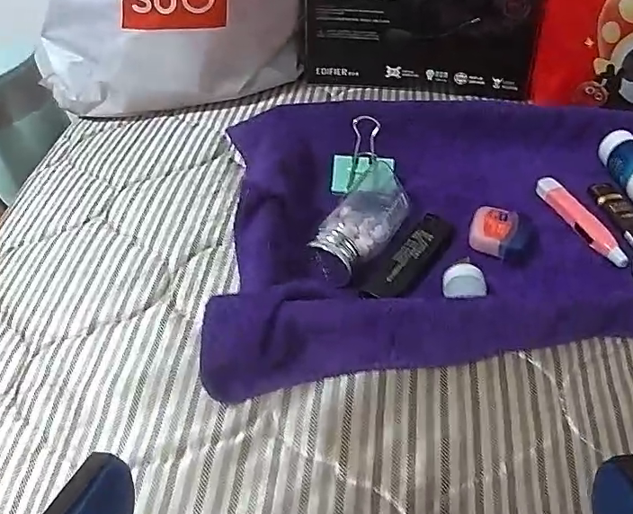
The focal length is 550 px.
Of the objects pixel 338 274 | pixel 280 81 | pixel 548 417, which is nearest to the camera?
pixel 548 417

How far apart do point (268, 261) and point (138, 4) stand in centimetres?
26.1

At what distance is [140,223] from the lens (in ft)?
1.245

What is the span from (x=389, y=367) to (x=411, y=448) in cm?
4.6

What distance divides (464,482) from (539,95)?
383mm

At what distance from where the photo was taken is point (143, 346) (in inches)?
11.77

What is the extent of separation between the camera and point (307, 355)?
0.272 m

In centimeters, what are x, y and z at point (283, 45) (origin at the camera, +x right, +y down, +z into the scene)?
(-3.2, -19.3, 47.8)

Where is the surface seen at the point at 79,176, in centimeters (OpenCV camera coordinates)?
(-19.7, -6.9, 42.8)

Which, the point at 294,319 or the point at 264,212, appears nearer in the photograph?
the point at 294,319

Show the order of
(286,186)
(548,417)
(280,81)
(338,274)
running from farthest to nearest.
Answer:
(280,81)
(286,186)
(338,274)
(548,417)

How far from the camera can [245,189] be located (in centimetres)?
32.0

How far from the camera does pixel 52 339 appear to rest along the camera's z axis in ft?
1.003

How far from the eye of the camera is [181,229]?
1.216 ft

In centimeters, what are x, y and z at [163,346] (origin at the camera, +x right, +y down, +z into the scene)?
(-8.6, 4.9, 29.8)

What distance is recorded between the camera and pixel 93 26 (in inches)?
16.46

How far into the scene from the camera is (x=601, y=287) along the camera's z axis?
309 millimetres

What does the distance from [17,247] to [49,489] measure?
0.662ft

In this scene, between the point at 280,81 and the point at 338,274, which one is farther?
the point at 280,81

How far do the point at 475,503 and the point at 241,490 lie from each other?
0.351ft

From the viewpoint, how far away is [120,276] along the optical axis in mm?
342

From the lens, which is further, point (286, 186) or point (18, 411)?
point (286, 186)

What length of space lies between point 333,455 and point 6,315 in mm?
232
